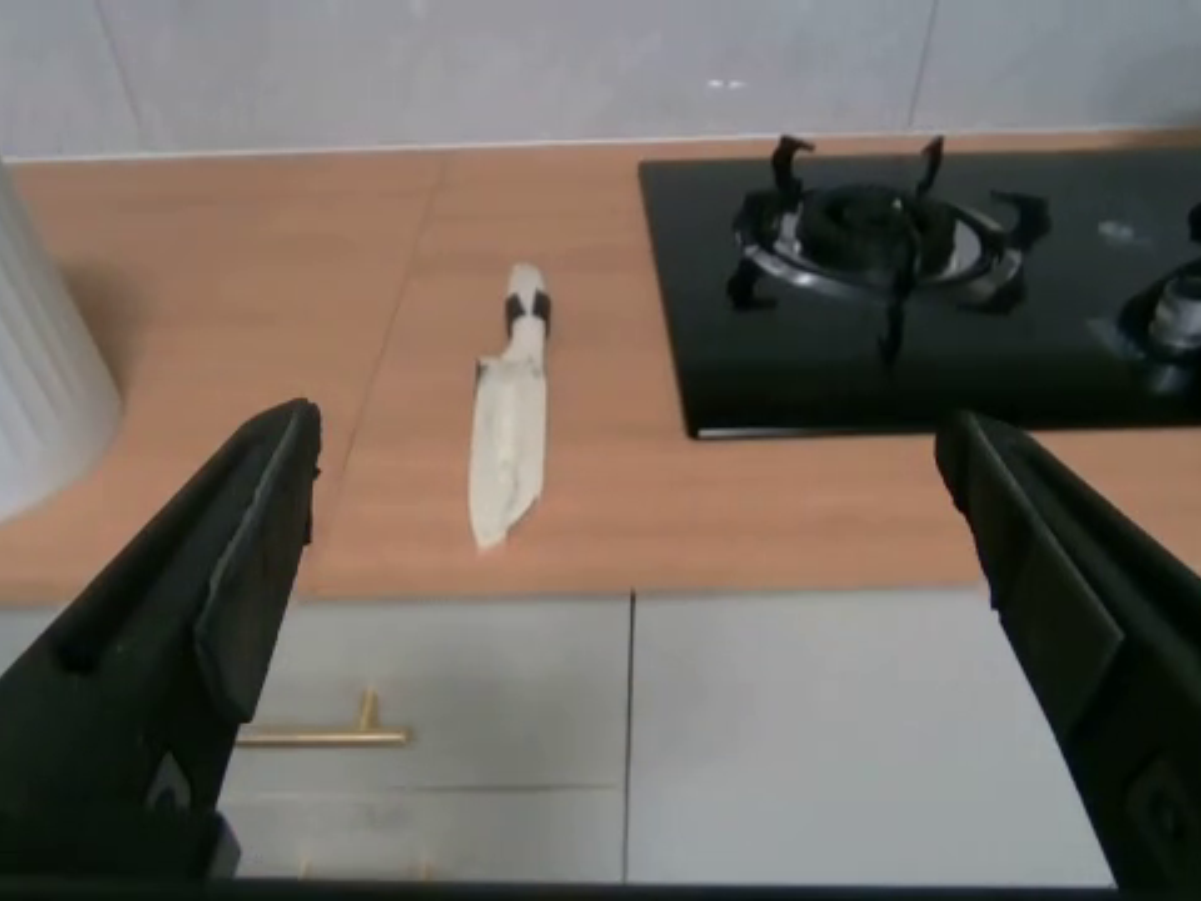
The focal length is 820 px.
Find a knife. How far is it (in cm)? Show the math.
Position in the image: (509, 426)
Opposite edges: (474, 404), (547, 409)
Size in pixels = sqrt((547 - 474)^2 + (409 - 404)^2) = 73 px
True size ≈ 4.4 cm
Distance = focal length * true size / size in pixels = 820 * 4.4 / 73 = 49.4 cm
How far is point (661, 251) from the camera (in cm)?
66.0
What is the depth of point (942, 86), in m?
0.857
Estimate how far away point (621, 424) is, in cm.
49.3
